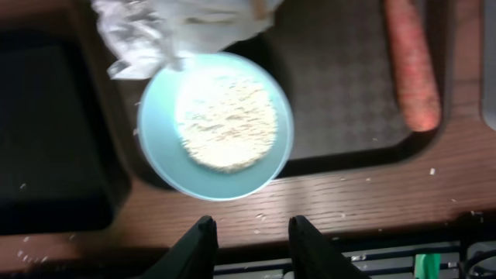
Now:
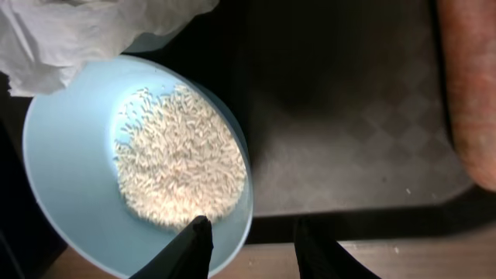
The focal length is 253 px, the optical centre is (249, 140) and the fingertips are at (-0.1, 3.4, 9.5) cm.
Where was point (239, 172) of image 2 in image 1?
[273, 128]
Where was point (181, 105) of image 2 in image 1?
[235, 85]
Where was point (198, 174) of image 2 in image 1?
[246, 129]
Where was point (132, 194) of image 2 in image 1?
[195, 147]
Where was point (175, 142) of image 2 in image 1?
[230, 109]
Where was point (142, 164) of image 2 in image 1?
[204, 126]
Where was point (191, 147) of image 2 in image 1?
[241, 112]
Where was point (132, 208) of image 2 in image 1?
[194, 157]
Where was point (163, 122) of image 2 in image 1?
[221, 97]
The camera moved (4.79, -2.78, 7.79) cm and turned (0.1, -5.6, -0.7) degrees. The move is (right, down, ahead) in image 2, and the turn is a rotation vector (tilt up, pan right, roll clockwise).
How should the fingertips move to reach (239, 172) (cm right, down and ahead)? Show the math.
Match in image 1: (273, 128)
Lens distortion: small
Without the rotation = (273, 128) rotated by (-0.1, 5.6, 0.7) degrees = (298, 129)
Shift in x = 298 − 239 = 59 px
Pixels from centre = 298 − 249 = 49 px
Depth = (focal length × move right − pixels from centre × move ahead) / shift = (253 × 4.79 − 49 × 7.79) / 59 = (1211.87 − 381.71) / 59 = 830.16 / 59 = 14.1 cm
Right of the camera = (x − centre x) × depth / focal length = (239 − 249) × 14.1 / 253 = -0.6 cm
Down from the camera = (y − centre y) × depth / focal length = (172 − 140) × 14.1 / 253 = 1.8 cm
Offset = (right, down, depth) − fingertips = (-0.6, 1.8, 14.1) − (-0.1, 3.4, 9.5) = (-0.5, -1.6, 4.6) cm
Is that point where the fingertips would close? no
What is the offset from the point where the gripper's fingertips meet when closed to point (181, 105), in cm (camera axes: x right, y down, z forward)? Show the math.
Match in image 1: (235, 85)
Lens distortion: small
Without the rotation = (235, 85) rotated by (-0.1, 5.6, 0.7) degrees = (260, 85)
Shift in x = 260 − 181 = 79 px
Pixels from centre = 260 − 249 = 11 px
Depth = (focal length × move right − pixels from centre × move ahead) / shift = (253 × 4.79 − 11 × 7.79) / 79 = (1211.87 − 85.69) / 79 = 1126.18 / 79 = 14.3 cm
Right of the camera = (x − centre x) × depth / focal length = (181 − 249) × 14.3 / 253 = -3.8 cm
Down from the camera = (y − centre y) × depth / focal length = (105 − 140) × 14.3 / 253 = -2.0 cm
Offset = (right, down, depth) − fingertips = (-3.8, -2.0, 14.3) − (-0.1, 3.4, 9.5) = (-3.7, -5.4, 4.8) cm
Is that point where the fingertips would close? no
